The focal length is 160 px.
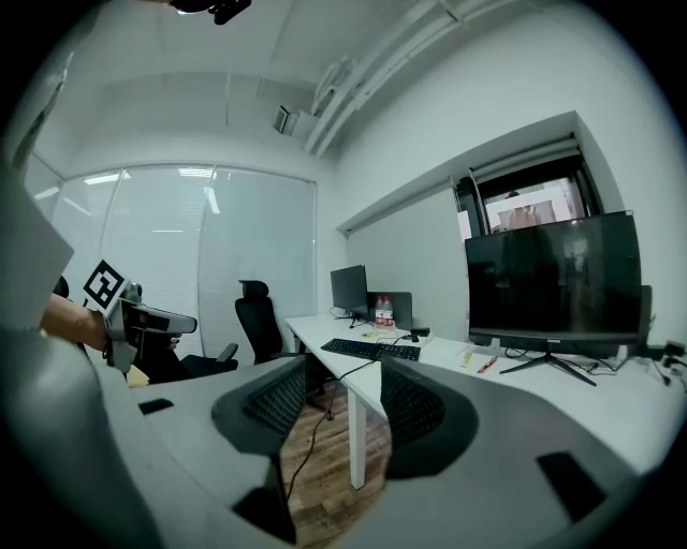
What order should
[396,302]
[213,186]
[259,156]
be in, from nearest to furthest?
[396,302] < [213,186] < [259,156]

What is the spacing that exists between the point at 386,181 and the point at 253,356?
1918 millimetres

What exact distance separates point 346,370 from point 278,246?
53.69 inches

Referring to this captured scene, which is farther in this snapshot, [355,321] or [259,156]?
[259,156]

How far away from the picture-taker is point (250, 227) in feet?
4.60

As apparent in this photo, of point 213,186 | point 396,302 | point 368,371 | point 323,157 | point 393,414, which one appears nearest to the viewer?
point 393,414

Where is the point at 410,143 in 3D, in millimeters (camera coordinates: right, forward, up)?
(492, 937, 975)

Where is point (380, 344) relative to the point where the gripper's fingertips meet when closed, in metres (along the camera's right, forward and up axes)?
(0.176, 0.583, -0.257)

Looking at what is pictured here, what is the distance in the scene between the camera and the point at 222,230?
1264 millimetres

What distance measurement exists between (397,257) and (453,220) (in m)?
0.51

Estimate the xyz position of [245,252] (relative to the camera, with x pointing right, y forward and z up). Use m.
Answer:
(-0.908, 1.365, 0.221)

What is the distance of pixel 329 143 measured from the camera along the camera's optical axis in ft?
5.22

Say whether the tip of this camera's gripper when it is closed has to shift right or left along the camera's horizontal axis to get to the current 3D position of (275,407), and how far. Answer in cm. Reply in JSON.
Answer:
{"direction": "left", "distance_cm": 3.0}

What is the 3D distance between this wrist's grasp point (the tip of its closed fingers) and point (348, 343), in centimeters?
69.4

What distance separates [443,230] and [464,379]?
1110 mm

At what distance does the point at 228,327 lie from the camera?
122.6cm

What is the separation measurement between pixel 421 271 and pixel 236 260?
154.5cm

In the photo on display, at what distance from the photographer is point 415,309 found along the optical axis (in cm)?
110.5

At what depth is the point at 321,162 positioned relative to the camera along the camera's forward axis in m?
1.84

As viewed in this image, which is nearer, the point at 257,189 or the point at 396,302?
the point at 396,302

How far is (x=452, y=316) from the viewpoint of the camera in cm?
87.4

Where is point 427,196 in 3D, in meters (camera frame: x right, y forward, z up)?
(0.605, 1.016, 0.571)

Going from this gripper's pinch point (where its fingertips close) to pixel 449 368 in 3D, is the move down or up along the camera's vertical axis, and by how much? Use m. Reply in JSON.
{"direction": "down", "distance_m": 0.265}

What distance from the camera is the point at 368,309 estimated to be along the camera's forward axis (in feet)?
3.60

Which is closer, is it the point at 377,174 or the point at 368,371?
the point at 368,371

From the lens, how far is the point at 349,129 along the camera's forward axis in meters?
1.70

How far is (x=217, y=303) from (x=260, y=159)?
1574 mm
